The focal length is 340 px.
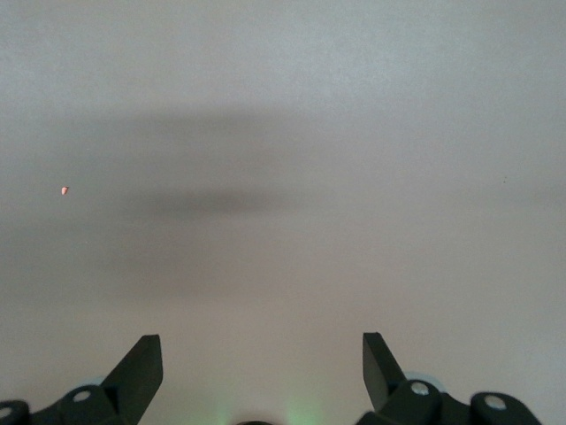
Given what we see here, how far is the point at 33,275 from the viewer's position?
0.56m

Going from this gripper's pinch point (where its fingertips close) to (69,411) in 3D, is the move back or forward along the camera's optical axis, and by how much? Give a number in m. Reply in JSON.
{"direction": "back", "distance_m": 0.067}

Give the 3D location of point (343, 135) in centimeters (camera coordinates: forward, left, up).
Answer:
(48.0, -8.2, 11.0)

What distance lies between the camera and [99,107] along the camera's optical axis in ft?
1.52

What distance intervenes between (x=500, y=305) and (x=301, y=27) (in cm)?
55.0

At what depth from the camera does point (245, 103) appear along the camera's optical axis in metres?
0.46

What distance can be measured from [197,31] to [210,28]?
1.6 cm

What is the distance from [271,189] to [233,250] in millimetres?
117

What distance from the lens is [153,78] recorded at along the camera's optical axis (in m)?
0.45

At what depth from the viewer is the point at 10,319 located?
0.59m

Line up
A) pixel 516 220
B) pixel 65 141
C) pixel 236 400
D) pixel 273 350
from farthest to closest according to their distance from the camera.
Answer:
1. pixel 236 400
2. pixel 273 350
3. pixel 516 220
4. pixel 65 141

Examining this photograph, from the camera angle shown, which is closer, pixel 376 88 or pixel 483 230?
pixel 376 88

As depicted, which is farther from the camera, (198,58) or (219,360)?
(219,360)

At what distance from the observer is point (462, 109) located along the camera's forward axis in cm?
46.7

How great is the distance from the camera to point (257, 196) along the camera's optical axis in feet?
1.68

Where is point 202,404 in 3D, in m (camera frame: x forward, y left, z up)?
(0.662, 0.162, -0.371)

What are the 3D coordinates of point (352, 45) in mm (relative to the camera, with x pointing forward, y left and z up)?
(439, -87, 217)

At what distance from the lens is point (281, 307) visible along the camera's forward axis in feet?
1.91

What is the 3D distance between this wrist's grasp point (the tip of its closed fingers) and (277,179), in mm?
355

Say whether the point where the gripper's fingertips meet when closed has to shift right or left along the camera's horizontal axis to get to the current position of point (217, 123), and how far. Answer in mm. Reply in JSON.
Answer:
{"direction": "left", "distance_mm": 82}

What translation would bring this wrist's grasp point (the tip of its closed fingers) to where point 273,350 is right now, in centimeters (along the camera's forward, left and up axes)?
(45.1, 1.0, -18.5)

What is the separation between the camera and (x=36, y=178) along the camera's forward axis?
498 mm

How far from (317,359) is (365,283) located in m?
0.18

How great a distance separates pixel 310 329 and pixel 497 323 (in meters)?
0.33

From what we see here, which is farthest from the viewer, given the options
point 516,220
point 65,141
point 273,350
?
point 273,350

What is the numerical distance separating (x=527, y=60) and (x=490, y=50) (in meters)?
0.05

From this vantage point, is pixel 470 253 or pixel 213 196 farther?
pixel 470 253
